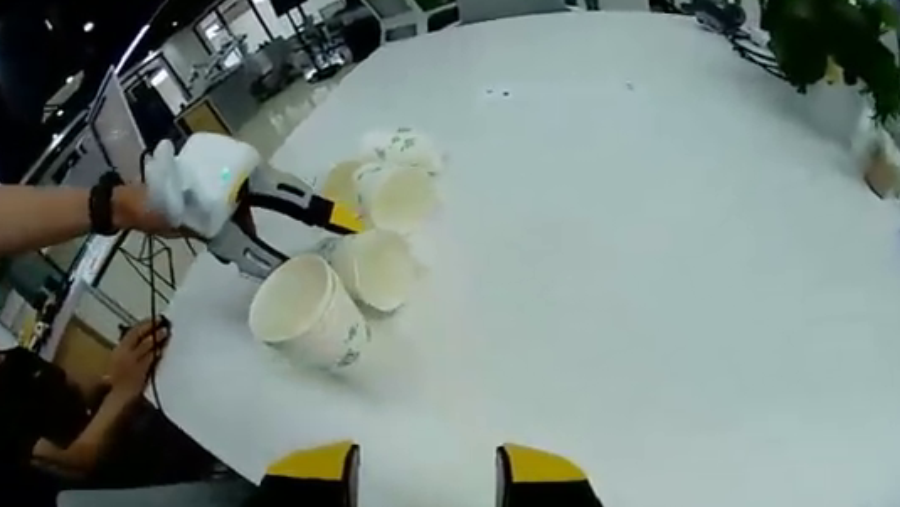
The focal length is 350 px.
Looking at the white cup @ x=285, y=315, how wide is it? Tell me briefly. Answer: To fit around the white cup @ x=285, y=315, the fingers should spread 2.5 inches.
